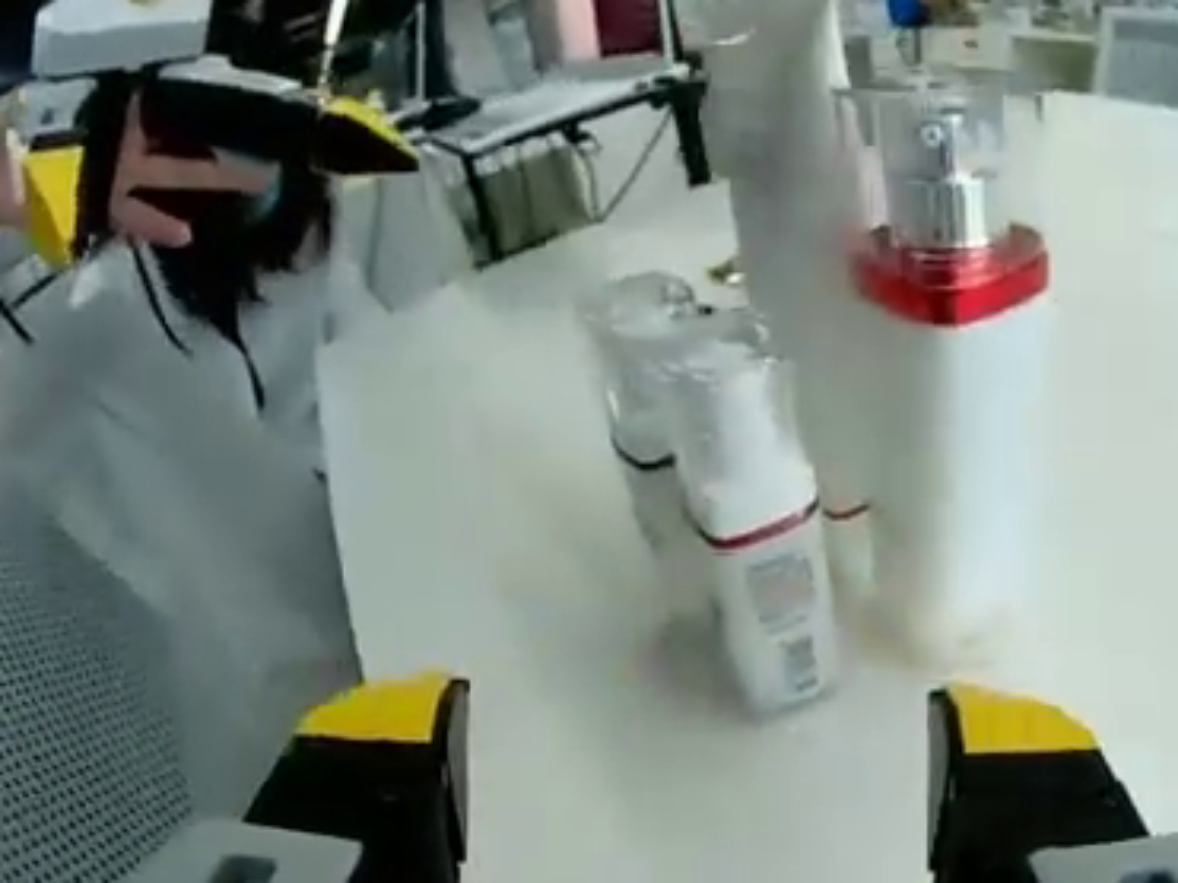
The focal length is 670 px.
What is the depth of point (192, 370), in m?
0.306
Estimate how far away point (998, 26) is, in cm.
227.7
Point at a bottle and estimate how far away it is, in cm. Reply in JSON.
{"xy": [744, 468], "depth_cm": 13.6}
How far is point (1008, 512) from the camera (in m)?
0.154
